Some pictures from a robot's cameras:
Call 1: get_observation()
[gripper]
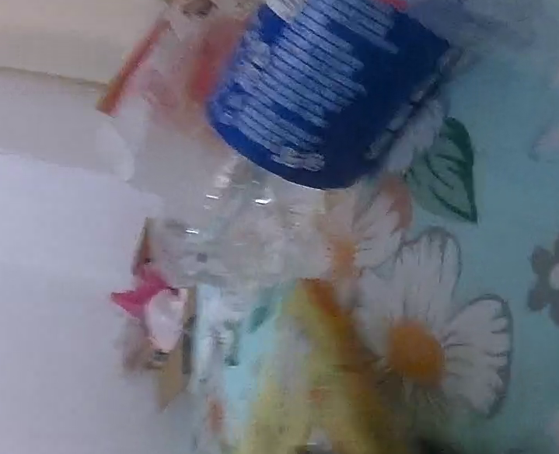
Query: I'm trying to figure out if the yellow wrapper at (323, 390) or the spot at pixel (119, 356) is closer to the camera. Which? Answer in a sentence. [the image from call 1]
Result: That would be the yellow wrapper at (323, 390).
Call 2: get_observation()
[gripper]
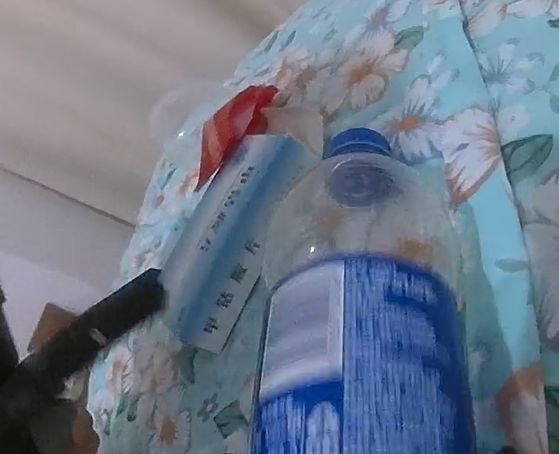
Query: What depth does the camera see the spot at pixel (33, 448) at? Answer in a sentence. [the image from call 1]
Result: It's 1.281 metres away.
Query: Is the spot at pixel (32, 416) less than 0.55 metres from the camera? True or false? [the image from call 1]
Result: False.
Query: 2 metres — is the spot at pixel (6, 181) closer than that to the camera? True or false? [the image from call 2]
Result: True.
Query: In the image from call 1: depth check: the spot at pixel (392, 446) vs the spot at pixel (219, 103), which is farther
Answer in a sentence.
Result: The spot at pixel (219, 103) is more distant.
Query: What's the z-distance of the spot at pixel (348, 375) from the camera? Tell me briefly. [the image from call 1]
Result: Maybe 0.126 metres.
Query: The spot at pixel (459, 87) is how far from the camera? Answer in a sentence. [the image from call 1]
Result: Its depth is about 0.131 metres.
